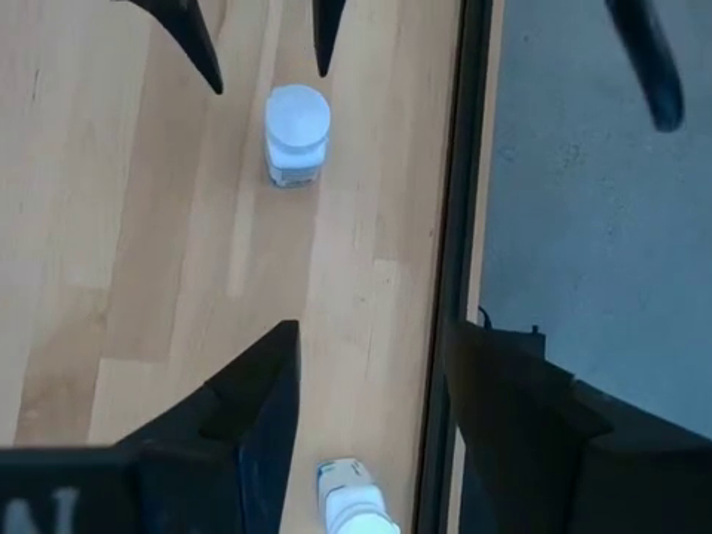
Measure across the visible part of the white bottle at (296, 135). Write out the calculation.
Physical size ≈ 3.8 cm
Opposite edges: (266, 135), (328, 135)
Size in pixels = 328 − 266 = 62 px
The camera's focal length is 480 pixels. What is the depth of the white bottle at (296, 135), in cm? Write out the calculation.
Distance from the camera = focal length × physical size ÷ size in pixels = 480 × 3.8 ÷ 62 = 29.4 cm
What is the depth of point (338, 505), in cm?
29.4
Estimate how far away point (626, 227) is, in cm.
129.7
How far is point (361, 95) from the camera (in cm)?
38.4
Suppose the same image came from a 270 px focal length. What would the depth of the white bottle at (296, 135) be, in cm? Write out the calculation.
Distance from the camera = focal length × physical size ÷ size in pixels = 270 × 3.8 ÷ 62 = 16.5 cm
